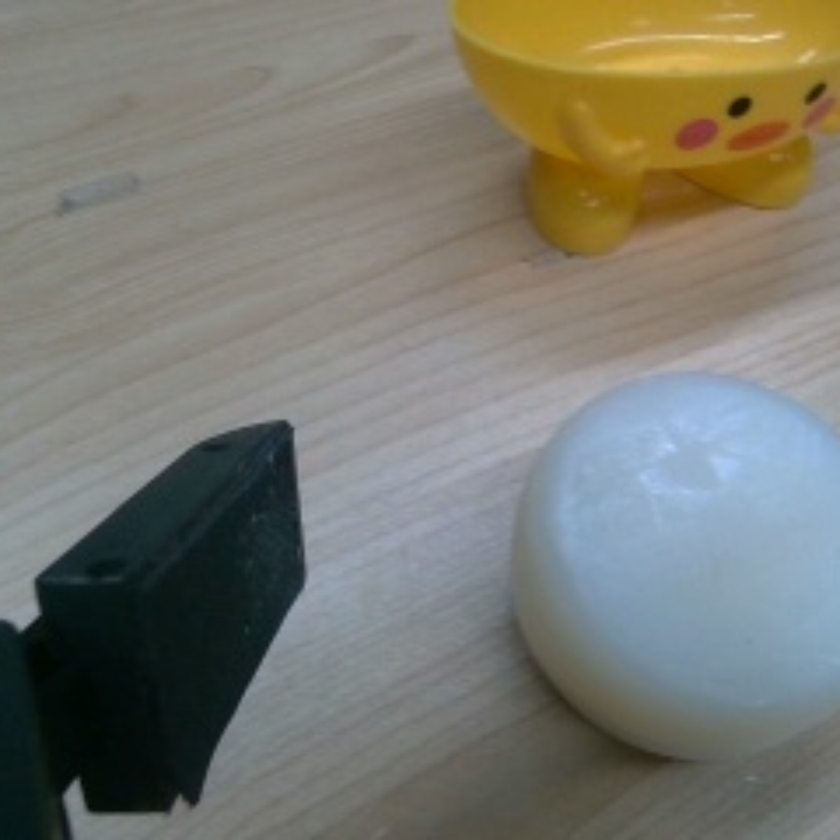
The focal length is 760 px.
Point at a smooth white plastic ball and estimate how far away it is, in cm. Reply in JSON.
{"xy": [708, 526], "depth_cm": 12.3}
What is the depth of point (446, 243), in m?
0.206
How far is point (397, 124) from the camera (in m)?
0.233
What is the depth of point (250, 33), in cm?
25.4
